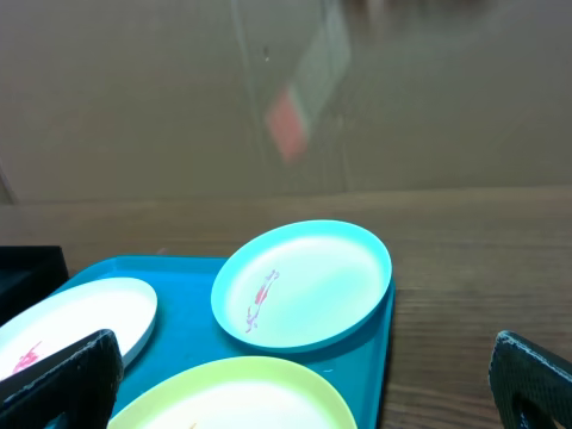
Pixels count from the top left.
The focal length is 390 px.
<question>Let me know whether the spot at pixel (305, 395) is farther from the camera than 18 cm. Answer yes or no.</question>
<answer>Yes</answer>
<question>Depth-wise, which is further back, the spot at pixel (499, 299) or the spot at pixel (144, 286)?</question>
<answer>I'd go with the spot at pixel (144, 286).</answer>
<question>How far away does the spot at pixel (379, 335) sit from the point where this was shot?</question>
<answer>The spot at pixel (379, 335) sits about 33.4 cm away.</answer>
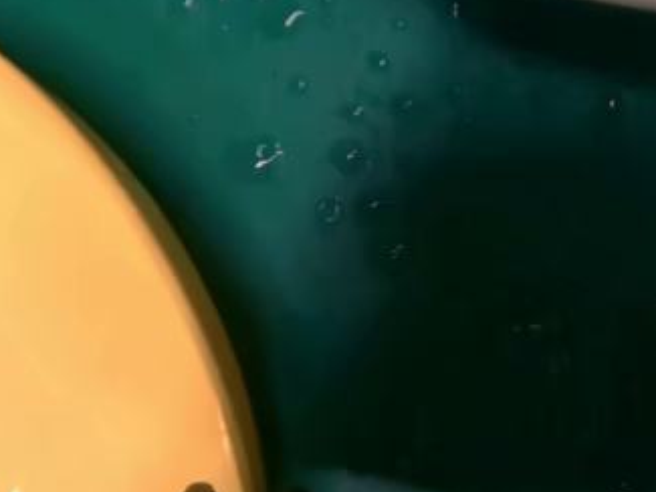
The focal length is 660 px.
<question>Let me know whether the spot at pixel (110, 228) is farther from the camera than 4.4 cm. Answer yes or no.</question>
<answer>Yes</answer>
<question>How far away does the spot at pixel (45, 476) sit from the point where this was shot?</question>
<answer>The spot at pixel (45, 476) sits about 12.1 cm away.</answer>
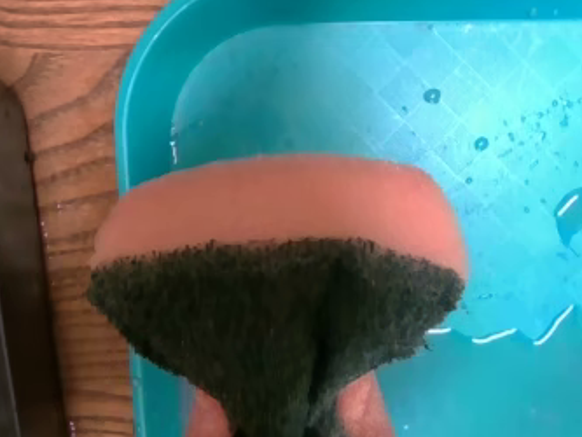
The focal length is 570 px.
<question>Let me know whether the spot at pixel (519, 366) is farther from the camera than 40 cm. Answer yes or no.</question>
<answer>No</answer>
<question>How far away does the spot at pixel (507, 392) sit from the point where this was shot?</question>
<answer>The spot at pixel (507, 392) sits about 19.7 cm away.</answer>
